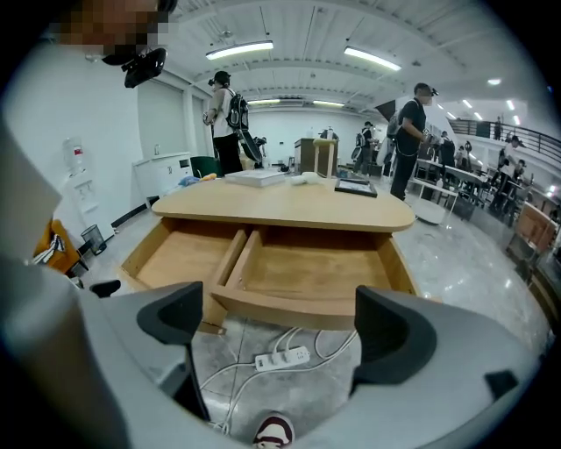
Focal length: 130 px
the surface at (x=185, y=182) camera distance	183.5 centimetres
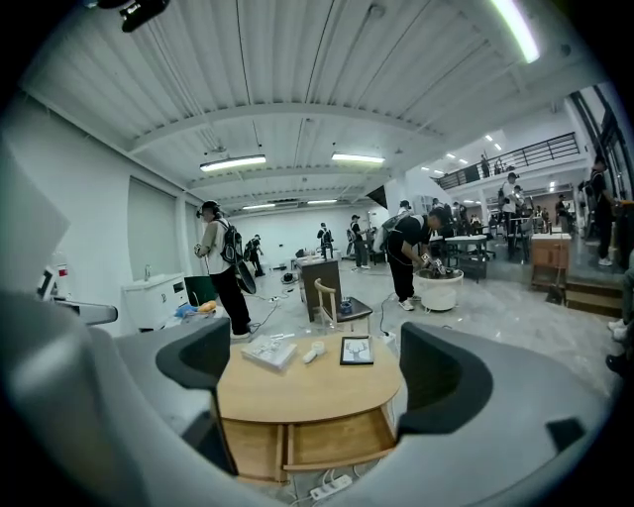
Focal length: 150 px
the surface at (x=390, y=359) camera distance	55.4 centimetres
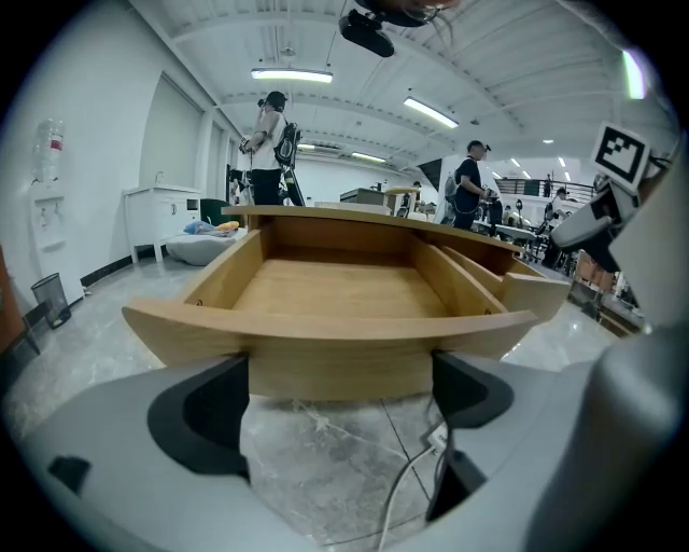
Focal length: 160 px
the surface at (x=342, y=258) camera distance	34.7 centimetres
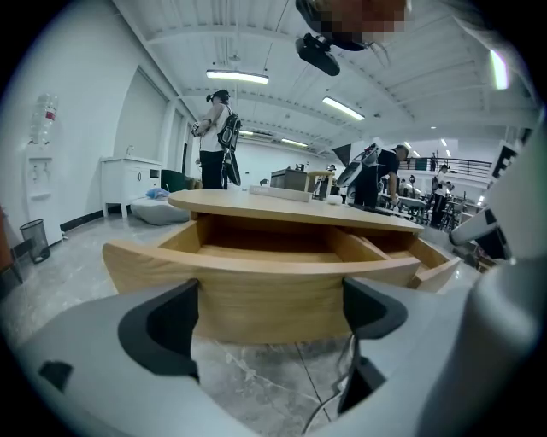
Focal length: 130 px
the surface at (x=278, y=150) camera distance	540.1 centimetres
